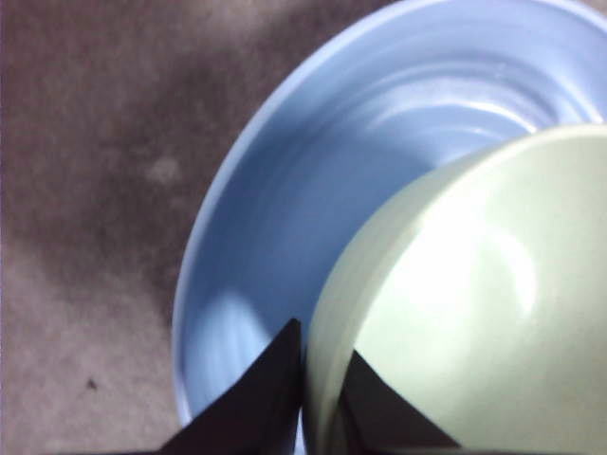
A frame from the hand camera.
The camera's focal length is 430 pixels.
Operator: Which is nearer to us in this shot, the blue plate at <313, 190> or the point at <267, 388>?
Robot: The point at <267, 388>.
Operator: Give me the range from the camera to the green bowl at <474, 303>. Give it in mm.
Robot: 160 millimeters.
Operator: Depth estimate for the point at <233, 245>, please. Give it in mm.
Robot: 130 millimeters.
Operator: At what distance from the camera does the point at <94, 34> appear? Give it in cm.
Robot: 11.9 centimeters.
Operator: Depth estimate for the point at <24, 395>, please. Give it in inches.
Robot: 5.1 inches.
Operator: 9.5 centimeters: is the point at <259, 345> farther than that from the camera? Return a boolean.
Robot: True
